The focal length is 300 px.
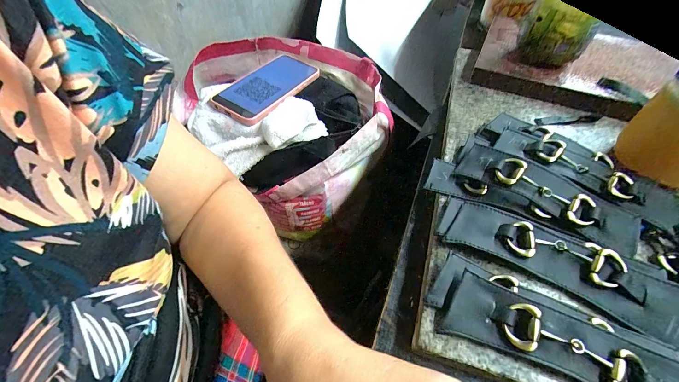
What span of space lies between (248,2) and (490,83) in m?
0.645

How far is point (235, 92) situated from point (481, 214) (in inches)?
14.35

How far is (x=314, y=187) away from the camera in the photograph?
1.277ft

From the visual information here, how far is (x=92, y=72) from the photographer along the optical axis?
0.169 m

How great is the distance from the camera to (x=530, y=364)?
17.3 cm

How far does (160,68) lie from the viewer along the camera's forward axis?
0.208 meters

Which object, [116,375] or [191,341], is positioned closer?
[116,375]

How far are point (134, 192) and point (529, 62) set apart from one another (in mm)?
413

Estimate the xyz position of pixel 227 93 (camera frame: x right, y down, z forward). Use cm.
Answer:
(-16.0, -13.9, 42.2)

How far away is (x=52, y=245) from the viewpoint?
6.08 inches

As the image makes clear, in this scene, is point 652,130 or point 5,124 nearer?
point 5,124

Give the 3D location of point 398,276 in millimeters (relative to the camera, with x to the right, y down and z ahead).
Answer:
(45, 66, 227)

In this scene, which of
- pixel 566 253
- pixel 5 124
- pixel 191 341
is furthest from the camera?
pixel 191 341

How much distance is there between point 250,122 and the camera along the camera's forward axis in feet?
1.305

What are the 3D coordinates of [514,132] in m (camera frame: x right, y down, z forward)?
(0.162, -0.055, 0.276)

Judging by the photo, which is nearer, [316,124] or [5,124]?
[5,124]

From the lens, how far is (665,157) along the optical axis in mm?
258

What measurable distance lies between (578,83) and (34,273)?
0.481m

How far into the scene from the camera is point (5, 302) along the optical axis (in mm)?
140

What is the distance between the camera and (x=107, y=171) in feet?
0.561

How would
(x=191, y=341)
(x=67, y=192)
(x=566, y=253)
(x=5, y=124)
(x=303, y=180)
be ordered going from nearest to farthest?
(x=5, y=124)
(x=67, y=192)
(x=566, y=253)
(x=191, y=341)
(x=303, y=180)

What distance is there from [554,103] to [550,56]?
52 millimetres

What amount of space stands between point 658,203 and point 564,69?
18.5 cm
